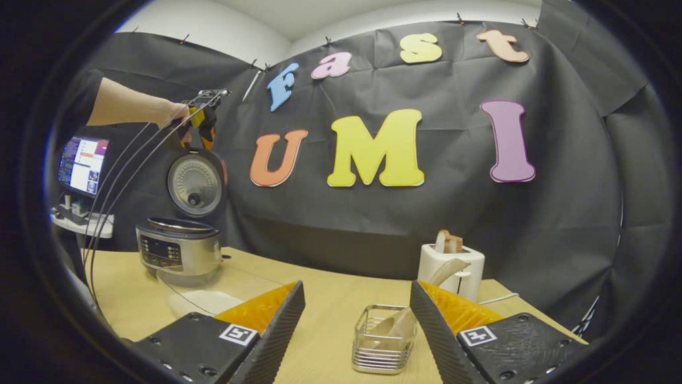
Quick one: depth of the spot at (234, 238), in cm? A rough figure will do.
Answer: It's 104 centimetres away.
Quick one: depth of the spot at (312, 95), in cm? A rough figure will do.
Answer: It's 100 centimetres away.
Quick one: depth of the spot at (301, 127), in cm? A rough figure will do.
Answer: It's 98 centimetres away.
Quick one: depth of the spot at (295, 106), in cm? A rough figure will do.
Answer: It's 104 centimetres away.
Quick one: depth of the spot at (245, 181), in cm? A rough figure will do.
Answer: It's 108 centimetres away.
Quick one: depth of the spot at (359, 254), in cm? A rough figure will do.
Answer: It's 72 centimetres away.
